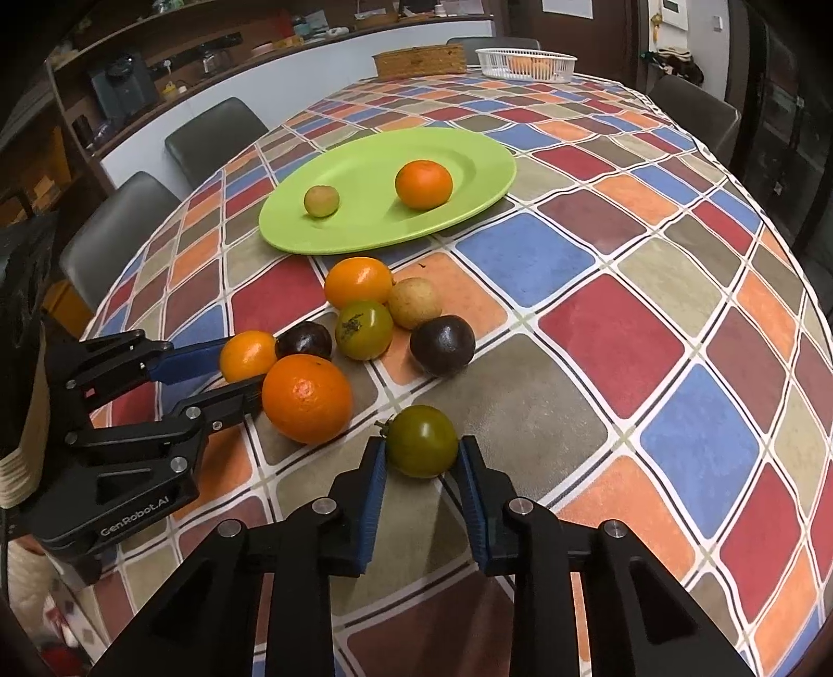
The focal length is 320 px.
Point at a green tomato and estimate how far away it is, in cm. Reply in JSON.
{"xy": [365, 323], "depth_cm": 14.3}
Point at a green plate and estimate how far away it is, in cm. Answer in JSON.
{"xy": [371, 217], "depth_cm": 22.2}
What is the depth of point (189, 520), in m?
0.124
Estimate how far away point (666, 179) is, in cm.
22.6
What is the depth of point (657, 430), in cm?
11.6
